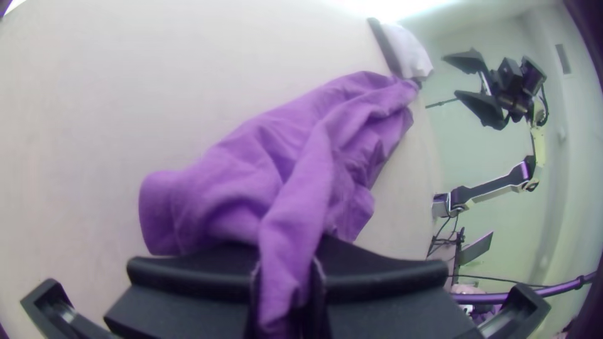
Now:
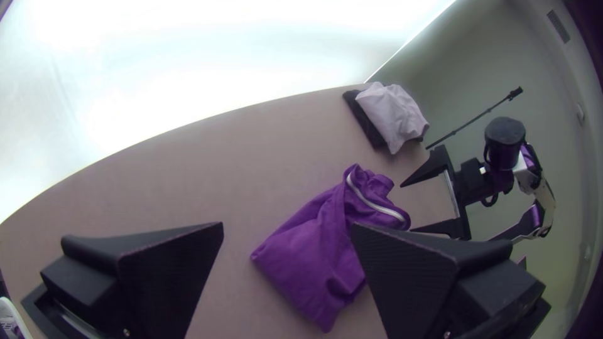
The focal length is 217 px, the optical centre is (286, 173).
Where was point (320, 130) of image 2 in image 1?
[352, 30]
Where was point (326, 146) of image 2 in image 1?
[358, 43]
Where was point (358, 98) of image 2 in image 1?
[382, 23]
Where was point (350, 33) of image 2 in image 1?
out of view
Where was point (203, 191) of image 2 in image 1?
[260, 16]
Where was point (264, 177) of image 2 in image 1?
[314, 34]
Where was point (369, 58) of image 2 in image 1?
[383, 8]
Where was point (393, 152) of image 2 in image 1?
[406, 76]
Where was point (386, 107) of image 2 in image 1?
[405, 39]
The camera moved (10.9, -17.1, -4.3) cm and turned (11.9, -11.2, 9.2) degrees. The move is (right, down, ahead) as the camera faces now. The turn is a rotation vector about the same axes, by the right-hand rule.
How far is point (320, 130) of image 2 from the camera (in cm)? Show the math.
Same point in image 1: (352, 30)
Lens distortion: too large to triangulate
Estimated depth ≈ 46.5 cm
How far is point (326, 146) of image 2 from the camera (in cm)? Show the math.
Same point in image 1: (358, 43)
Lens distortion: too large to triangulate
Estimated depth ≈ 45.4 cm
